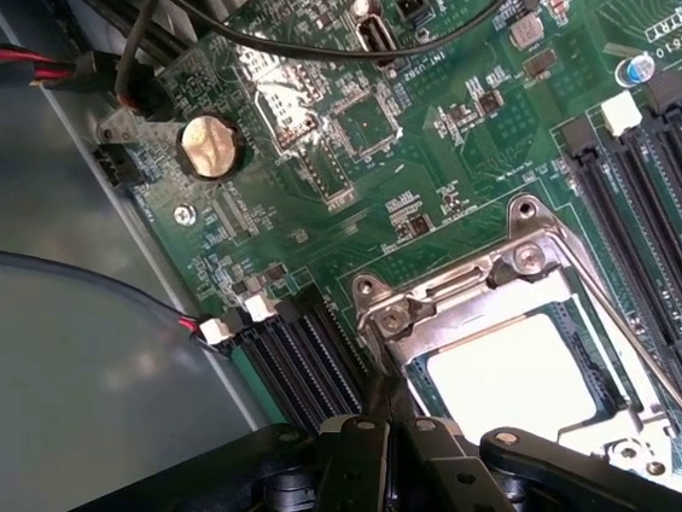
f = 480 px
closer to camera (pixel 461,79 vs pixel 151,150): pixel 461,79
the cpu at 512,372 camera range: 14.7 cm
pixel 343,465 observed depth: 9.1 cm
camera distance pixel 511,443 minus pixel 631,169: -2.5 cm
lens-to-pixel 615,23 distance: 12.2 cm
